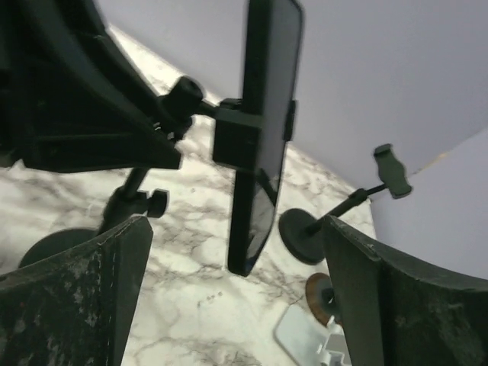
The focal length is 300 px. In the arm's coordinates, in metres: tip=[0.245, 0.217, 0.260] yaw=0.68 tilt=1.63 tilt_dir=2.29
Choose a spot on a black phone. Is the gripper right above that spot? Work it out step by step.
Black phone: pixel (275, 20)
Spot straight below the gripper: (234, 224)
Error right in the picture ≈ -0.026 m (measured parallel to the ground, though from here the point appears right of the landing spot)
Error up in the picture ≈ 0.046 m
Picture right, in the arm's axes = (cos(yaw), sin(yaw)) = (cos(0.68), sin(0.68)) = (0.778, 0.629)
Picture up, in the arm's axes = (-sin(yaw), cos(yaw)) = (-0.629, 0.778)
Move = error right · picture right + error up · picture up = -0.026 · (0.778, 0.629) + 0.046 · (-0.629, 0.778) = (-0.049, 0.019) m
New position = tip + move = (0.245, 0.217) + (-0.049, 0.019) = (0.196, 0.236) m
Length of the move = √((-0.049)² + 0.019²) = 0.053 m
Lined up (within 0.02 m)? 0.053 ≥ 0.02, so no
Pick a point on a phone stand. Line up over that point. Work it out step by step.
Phone stand: pixel (300, 230)
Spot straight below the gripper: (234, 224)
Error right in the picture ≈ 0.264 m
Error up in the picture ≈ 0.236 m
Picture right, in the arm's axes = (cos(yaw), sin(yaw)) = (cos(0.68), sin(0.68)) = (0.778, 0.629)
Picture up, in the arm's axes = (-sin(yaw), cos(yaw)) = (-0.629, 0.778)
Move = error right · picture right + error up · picture up = 0.264 · (0.778, 0.629) + 0.236 · (-0.629, 0.778) = (0.057, 0.350) m
New position = tip + move = (0.245, 0.217) + (0.057, 0.350) = (0.302, 0.567) m
Length of the move = √(0.057² + 0.350²) = 0.355 m
Lined up before the move (within 0.02 m)? 0.355 ≥ 0.02, so no
